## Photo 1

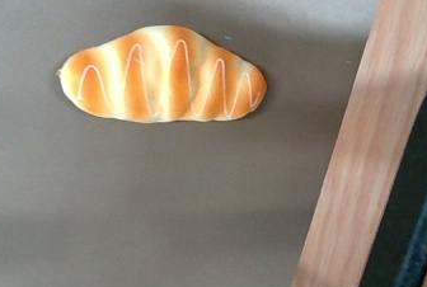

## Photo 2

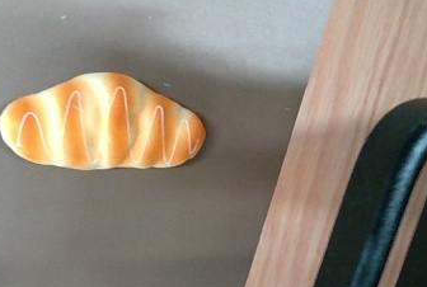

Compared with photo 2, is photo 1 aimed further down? yes
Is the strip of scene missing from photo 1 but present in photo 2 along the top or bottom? top
